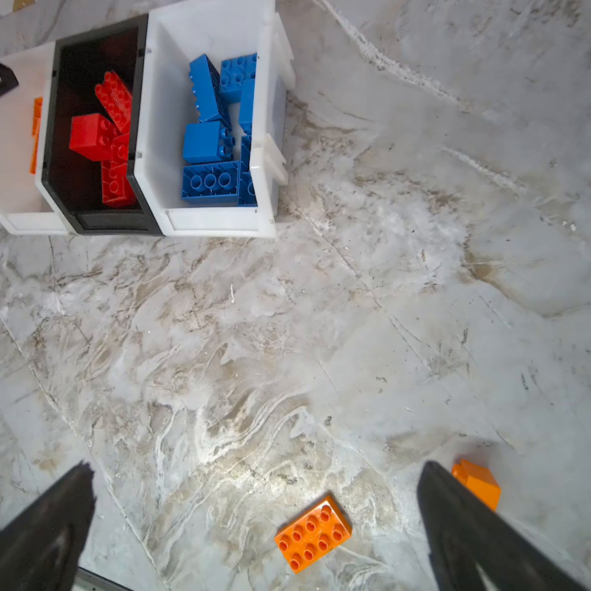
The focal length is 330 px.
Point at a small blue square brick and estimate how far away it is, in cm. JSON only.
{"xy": [238, 70], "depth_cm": 32.3}
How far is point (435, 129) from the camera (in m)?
0.276
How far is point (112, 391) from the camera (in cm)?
38.8
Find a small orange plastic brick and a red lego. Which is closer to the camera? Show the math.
Small orange plastic brick: pixel (320, 530), depth ≈ 28.2 cm
Red lego: pixel (93, 132), depth ≈ 34.0 cm
Compare the depths: 28.2 < 34.0
Closer to the camera: small orange plastic brick
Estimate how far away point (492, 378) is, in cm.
25.1
